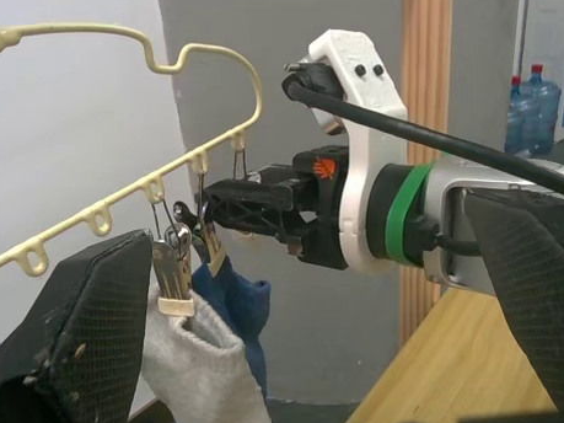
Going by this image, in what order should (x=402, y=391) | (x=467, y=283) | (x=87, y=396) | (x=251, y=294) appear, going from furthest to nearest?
(x=402, y=391) → (x=251, y=294) → (x=467, y=283) → (x=87, y=396)

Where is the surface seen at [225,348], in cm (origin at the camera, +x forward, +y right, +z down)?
(21.9, -2.5, 6.1)

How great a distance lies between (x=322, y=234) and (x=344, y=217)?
2.0 cm

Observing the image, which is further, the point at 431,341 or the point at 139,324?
the point at 431,341

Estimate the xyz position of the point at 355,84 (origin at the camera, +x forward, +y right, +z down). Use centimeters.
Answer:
(20.8, 3.2, -5.5)

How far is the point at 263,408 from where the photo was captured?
24.2 centimetres

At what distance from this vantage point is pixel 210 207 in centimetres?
25.3

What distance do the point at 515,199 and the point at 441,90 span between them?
38.0 centimetres

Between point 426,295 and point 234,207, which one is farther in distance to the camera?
point 426,295

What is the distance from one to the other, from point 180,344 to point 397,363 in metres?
0.27

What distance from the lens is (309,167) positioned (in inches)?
9.02

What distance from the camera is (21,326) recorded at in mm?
69

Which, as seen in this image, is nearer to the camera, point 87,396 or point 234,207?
point 87,396

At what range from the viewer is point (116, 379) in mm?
81

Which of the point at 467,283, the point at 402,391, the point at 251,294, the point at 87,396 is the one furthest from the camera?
the point at 402,391

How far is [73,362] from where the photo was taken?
0.07 meters

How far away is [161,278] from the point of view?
0.724ft

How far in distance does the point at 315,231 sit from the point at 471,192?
0.13 meters

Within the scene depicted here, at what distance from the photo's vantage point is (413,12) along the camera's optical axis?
42.2cm

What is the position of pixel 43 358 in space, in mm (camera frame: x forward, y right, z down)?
(63, -31, 19)

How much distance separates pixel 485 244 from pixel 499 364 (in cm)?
38.0

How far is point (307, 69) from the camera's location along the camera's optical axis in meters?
0.21

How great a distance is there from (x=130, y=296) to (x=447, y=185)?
0.14 metres
